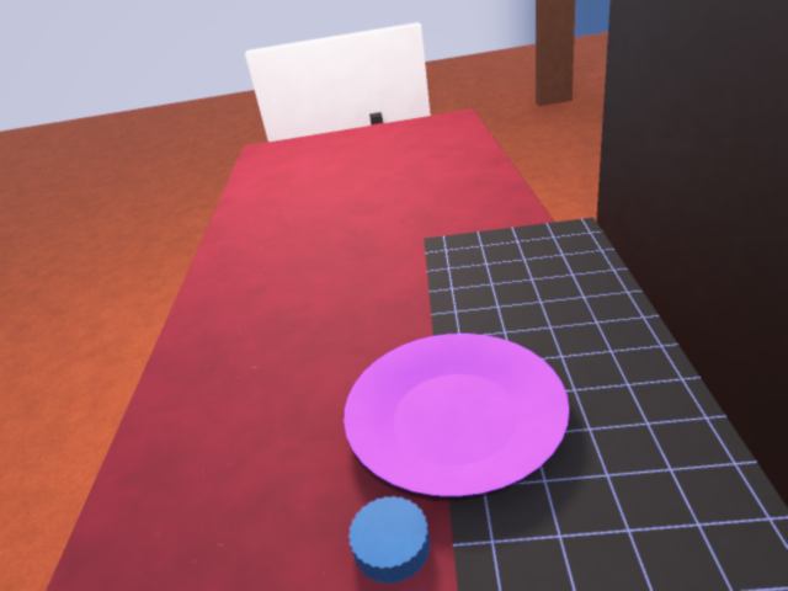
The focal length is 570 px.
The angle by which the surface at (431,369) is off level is 22°.
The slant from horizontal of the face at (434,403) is 0°.
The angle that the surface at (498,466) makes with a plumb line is 66°.
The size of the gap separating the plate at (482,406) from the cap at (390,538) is 0.7 cm.
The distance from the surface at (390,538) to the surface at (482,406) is 15.8 cm.
